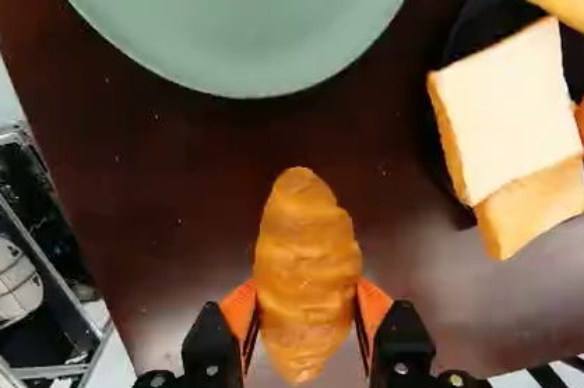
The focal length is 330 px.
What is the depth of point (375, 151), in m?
0.29
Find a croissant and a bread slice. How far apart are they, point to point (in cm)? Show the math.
Croissant: pixel (308, 260), depth ≈ 15.8 cm
Bread slice: pixel (503, 105), depth ≈ 24.8 cm
Difference across the image ≈ 18.4 cm
Depth difference = 24.8 - 15.8 = 9.0 cm
Distance = sqrt(difference across the image^2 + depth difference^2) = sqrt(18.4^2 + 9.0^2) = 20.5 cm
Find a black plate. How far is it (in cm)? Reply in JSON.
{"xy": [496, 11], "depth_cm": 25.3}
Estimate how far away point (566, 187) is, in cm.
30.4
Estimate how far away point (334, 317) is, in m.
0.17
